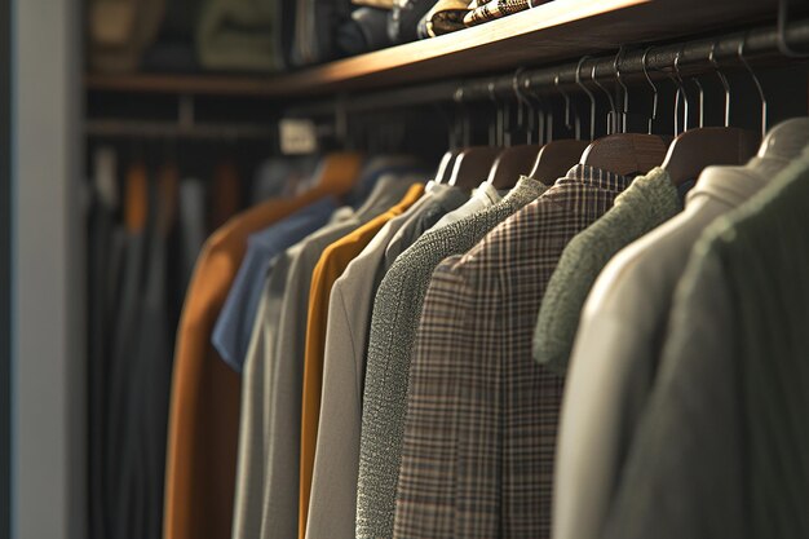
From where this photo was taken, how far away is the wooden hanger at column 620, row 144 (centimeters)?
That's 218.7 centimeters.
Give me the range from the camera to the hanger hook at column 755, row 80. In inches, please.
About 84.0 inches from the camera.
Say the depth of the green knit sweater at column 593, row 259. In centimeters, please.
Maybe 191.1 centimeters.
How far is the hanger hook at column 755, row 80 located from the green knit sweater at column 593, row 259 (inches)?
Somewhere around 15.3 inches.
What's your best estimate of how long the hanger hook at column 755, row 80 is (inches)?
About 4.9 inches, I think.
